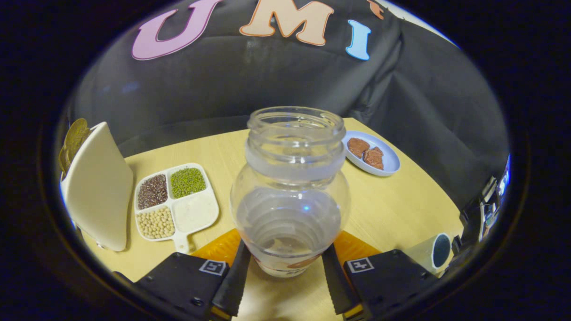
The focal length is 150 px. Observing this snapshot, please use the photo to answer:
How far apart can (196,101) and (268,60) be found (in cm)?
28.1

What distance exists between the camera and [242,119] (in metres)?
0.527

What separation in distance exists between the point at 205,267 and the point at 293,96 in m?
0.619

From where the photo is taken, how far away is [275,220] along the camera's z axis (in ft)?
0.230

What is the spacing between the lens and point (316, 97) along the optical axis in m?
0.601

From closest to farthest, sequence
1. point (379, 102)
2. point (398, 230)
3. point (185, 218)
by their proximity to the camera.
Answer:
point (185, 218)
point (398, 230)
point (379, 102)

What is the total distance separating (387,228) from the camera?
0.220 m

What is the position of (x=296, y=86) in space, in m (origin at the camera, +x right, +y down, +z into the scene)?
(0.042, -0.326, 0.532)

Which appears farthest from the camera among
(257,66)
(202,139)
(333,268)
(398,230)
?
(257,66)

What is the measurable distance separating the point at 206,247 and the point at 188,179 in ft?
0.619

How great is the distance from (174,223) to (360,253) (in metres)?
0.230

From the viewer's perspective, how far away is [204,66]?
32.9 centimetres

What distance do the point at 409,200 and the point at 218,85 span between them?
0.663 meters

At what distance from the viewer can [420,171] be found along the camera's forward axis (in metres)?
0.393

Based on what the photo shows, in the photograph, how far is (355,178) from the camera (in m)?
0.331

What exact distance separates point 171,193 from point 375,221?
1.210 ft

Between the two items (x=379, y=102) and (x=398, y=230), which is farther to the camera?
(x=379, y=102)

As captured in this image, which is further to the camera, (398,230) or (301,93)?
(301,93)

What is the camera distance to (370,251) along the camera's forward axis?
77 mm

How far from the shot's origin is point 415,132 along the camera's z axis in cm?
72.0

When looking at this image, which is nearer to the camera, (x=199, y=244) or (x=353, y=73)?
(x=199, y=244)

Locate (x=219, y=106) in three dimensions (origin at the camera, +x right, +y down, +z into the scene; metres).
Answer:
(-0.221, -0.209, 0.457)

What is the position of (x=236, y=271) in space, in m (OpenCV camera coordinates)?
(-0.030, 0.075, 0.065)
